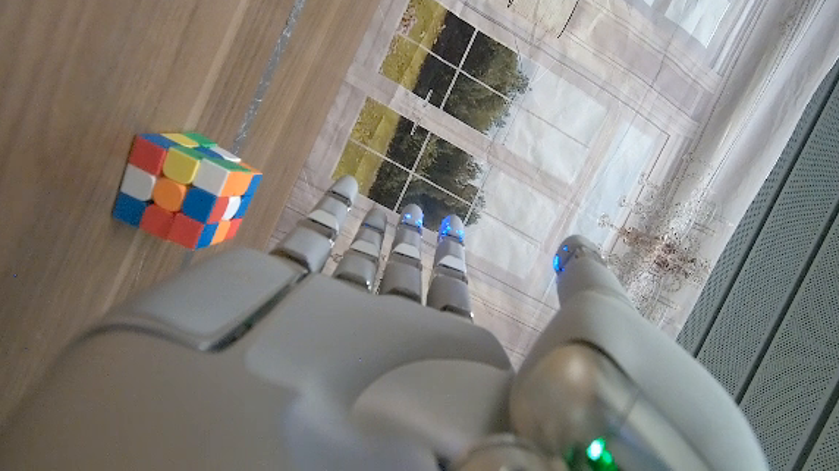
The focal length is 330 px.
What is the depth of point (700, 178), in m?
0.660
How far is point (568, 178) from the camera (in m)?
0.639
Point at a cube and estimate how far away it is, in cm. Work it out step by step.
Location: (189, 185)
Edges: (163, 239), (207, 138)
Span in the image = sqrt((207 - 163)^2 + (239 - 138)^2) = 110 px
Physical span: about 7.4 cm
Distance from the camera = focal length * physical span / span in the image = 330 * 7.4 / 110 = 22.2 cm
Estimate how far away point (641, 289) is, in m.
0.692
